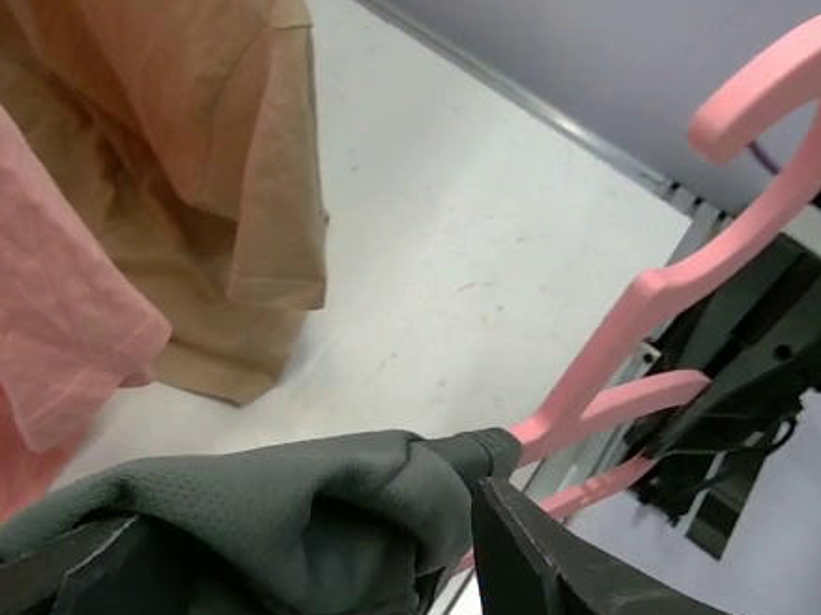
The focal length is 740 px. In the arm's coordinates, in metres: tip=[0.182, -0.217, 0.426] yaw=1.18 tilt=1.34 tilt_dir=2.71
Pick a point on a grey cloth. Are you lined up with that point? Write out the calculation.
Grey cloth: at (333, 537)
Going straight down, the gripper lands at: (333, 491)
Offset right in the picture ≈ 0.002 m
Offset up in the picture ≈ -0.007 m
Picture right, in the arm's axes = (cos(yaw), sin(yaw)) = (cos(1.18), sin(1.18)) = (0.381, 0.925)
Picture up, in the arm's axes = (-sin(yaw), cos(yaw)) = (-0.925, 0.381)
Move = offset right * picture right + offset up * picture up = 0.002 * (0.381, 0.925) + (-0.007) * (-0.925, 0.381) = (0.007, -0.001) m
Target = tip + move = (0.182, -0.217) + (0.007, -0.001) = (0.189, -0.218) m
Length of the move = sqrt(0.007^2 + (-0.001)^2) = 0.007 m
Lined up (within 0.02 m)? 0.007 < 0.02, so yes
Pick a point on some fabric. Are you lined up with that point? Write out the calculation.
Fabric: at (152, 73)
Going straight down, the gripper lands at: (333, 491)
Offset right in the picture ≈ -0.094 m
Offset up in the picture ≈ 0.339 m
Picture right, in the arm's axes = (cos(yaw), sin(yaw)) = (cos(1.18), sin(1.18)) = (0.381, 0.925)
Picture up, in the arm's axes = (-sin(yaw), cos(yaw)) = (-0.925, 0.381)
Move = offset right * picture right + offset up * picture up = -0.094 * (0.381, 0.925) + 0.339 * (-0.925, 0.381) = (-0.349, 0.042) m
Target = tip + move = (0.182, -0.217) + (-0.349, 0.042) = (-0.167, -0.175) m
Length of the move = sqrt((-0.349)^2 + 0.042^2) = 0.352 m
Lined up (within 0.02 m)? 0.352 >= 0.02, so no
